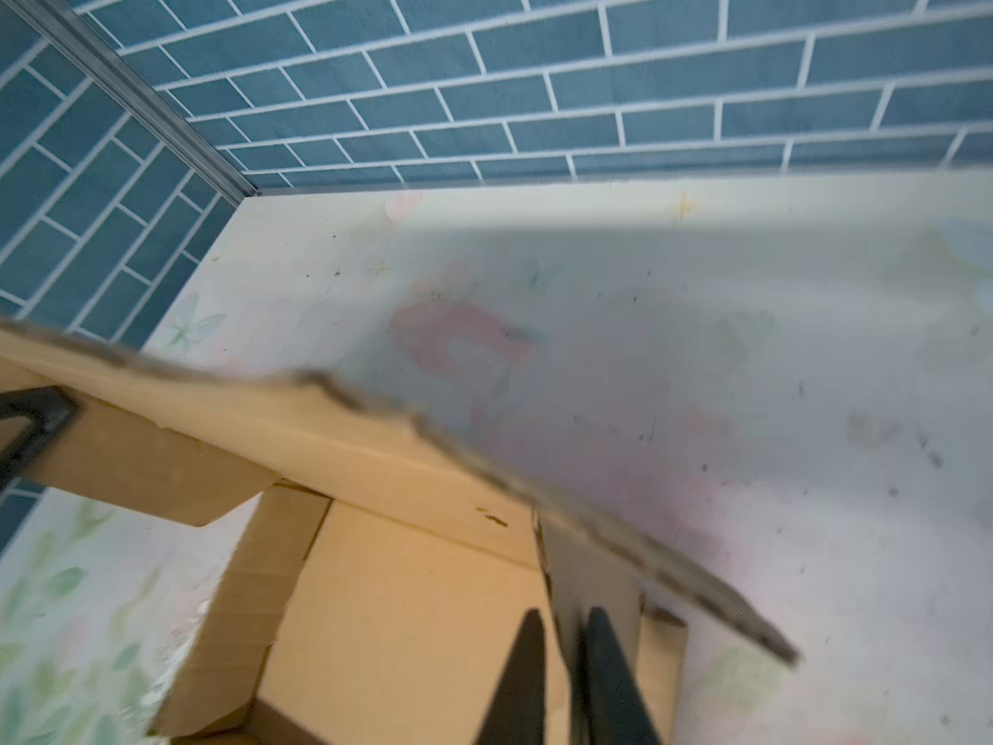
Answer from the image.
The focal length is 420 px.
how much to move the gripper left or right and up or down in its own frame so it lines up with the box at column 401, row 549 Shift 11.9 cm to the left and 16.2 cm down.
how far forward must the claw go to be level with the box 17.8 cm.
